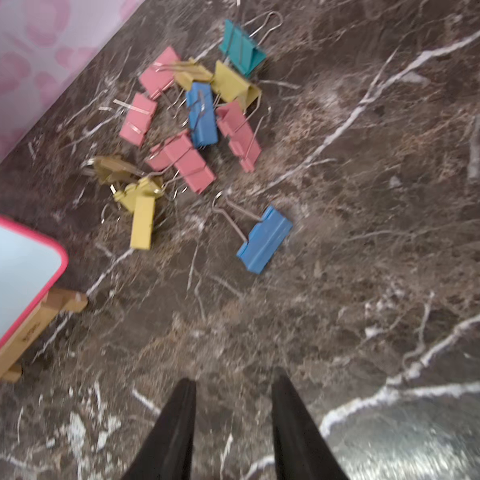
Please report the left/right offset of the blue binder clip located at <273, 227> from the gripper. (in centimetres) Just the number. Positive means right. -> 3.6
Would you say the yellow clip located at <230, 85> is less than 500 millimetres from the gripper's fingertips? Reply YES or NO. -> YES.
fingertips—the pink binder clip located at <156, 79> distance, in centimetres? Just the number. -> 32.4
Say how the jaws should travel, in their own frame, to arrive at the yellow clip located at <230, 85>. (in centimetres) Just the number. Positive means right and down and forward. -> -0.1, -9.7, 23.5
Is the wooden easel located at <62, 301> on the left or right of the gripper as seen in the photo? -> left
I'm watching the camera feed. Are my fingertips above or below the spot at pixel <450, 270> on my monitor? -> Below.
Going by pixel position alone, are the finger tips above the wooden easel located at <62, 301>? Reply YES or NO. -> NO.
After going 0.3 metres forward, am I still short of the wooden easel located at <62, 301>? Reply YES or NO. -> NO.
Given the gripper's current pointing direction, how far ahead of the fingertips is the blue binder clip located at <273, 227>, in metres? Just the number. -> 0.147
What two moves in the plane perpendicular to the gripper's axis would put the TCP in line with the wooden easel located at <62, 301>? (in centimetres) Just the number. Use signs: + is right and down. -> -19.7, 11.1
